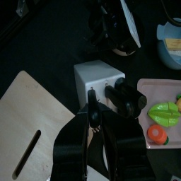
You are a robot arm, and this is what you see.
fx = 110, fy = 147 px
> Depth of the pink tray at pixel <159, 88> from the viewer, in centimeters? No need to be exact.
32
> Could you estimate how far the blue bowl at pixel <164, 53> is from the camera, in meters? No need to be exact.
0.30
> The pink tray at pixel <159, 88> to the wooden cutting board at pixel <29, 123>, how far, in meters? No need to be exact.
0.34
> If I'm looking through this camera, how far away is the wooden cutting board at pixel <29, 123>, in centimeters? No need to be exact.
16
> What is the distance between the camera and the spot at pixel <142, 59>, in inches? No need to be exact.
13
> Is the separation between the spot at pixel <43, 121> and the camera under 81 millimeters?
No.
